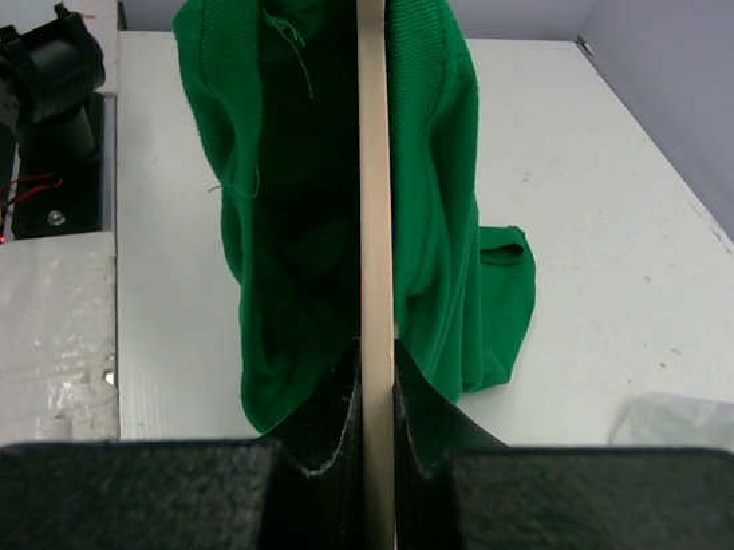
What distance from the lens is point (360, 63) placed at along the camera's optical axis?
12.2 cm

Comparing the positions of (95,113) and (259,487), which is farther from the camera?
(95,113)

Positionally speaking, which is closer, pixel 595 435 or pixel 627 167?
pixel 595 435

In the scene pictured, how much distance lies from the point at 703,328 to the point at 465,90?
1.745 feet

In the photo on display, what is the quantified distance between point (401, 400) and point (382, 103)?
66 millimetres

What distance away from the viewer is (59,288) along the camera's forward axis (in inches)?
17.43

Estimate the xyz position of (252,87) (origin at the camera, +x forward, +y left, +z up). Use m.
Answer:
(0.132, 0.028, 0.047)

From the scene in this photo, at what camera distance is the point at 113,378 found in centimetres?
41.1

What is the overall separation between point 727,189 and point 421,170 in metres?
0.71

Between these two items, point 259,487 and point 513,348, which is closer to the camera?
point 259,487

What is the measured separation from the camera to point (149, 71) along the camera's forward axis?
0.64 m

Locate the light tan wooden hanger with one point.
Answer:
[371, 145]

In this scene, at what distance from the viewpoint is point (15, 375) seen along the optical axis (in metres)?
0.40

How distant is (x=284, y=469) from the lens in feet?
0.13

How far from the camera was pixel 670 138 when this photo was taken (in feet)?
2.46

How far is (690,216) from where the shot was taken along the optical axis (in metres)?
0.66

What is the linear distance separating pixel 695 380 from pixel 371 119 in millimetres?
526

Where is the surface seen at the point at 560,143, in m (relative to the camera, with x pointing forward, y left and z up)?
(0.696, -0.260, 0.176)
